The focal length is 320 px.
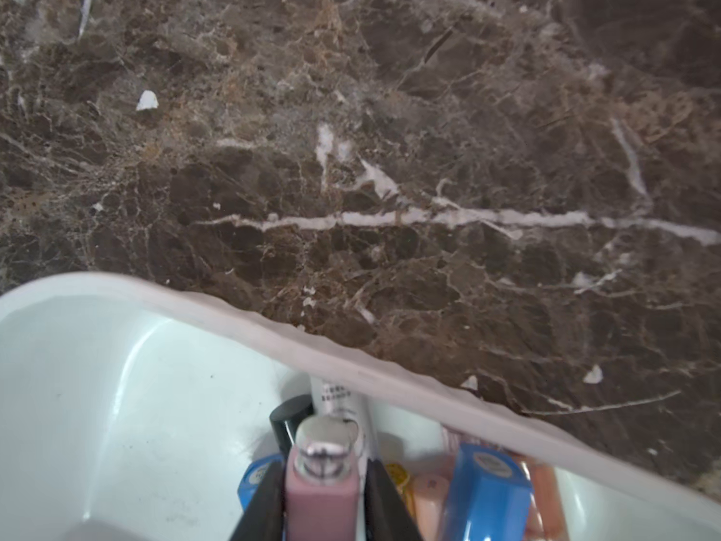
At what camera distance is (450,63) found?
5.74 inches

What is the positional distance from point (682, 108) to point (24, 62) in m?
0.295

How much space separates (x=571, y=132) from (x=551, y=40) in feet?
0.123

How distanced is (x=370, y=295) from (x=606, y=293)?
0.101 meters

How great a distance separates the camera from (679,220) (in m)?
0.153

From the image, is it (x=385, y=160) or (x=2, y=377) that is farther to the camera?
(x=385, y=160)

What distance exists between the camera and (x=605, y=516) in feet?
0.458

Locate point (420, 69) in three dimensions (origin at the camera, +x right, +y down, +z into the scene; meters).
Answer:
(0.026, -0.082, 0.145)

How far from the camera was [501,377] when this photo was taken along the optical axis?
151mm

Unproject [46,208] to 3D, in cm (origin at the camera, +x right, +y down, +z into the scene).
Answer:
(-15.0, -2.7, 13.8)

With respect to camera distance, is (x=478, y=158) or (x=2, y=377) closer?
(x=2, y=377)

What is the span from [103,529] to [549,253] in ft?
0.776

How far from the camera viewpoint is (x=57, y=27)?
13.5cm

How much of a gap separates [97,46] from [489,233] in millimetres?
196

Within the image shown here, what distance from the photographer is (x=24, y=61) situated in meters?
0.135

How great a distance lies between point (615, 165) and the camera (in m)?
0.151

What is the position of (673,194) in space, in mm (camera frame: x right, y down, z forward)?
(131, -30, 153)

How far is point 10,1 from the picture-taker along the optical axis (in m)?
0.134

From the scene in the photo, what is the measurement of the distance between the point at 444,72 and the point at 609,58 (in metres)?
0.068

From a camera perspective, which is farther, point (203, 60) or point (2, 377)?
point (203, 60)

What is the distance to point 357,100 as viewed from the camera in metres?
0.144
